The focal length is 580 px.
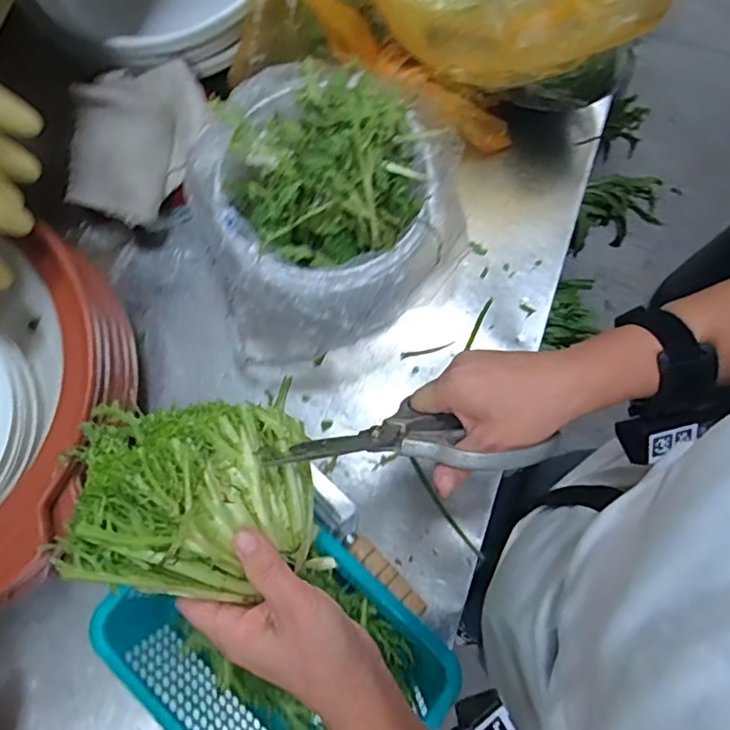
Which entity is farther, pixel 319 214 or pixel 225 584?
pixel 319 214

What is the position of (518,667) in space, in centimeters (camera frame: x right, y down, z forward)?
(11.2, 22.1, 42.4)

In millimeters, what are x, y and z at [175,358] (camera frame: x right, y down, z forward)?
(-220, -8, 673)

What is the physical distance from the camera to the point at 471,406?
0.381 metres

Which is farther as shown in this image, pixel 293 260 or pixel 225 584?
pixel 293 260

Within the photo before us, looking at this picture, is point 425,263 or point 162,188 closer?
point 425,263

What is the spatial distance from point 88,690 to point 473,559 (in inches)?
16.69

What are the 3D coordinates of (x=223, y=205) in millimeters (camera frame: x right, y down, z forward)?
(-128, -144, 525)

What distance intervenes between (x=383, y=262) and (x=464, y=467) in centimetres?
21.3

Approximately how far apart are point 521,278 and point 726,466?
0.438 meters

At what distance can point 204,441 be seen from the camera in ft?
1.142

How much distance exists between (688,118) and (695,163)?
0.150 meters

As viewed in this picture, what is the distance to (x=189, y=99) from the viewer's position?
62.8 centimetres

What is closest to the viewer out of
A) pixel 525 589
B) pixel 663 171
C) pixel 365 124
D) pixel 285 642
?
pixel 285 642

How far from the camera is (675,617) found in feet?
0.817

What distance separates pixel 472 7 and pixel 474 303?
30.3 centimetres

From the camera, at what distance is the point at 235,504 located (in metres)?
0.354

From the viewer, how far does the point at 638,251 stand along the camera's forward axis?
1.533m

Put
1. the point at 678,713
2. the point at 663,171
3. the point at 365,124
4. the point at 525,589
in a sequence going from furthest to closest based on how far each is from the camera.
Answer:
the point at 663,171
the point at 365,124
the point at 525,589
the point at 678,713

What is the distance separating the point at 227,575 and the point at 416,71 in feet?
1.780

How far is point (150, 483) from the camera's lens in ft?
1.045

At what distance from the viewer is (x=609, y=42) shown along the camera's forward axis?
1.606 ft

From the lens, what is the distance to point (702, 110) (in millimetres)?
1624
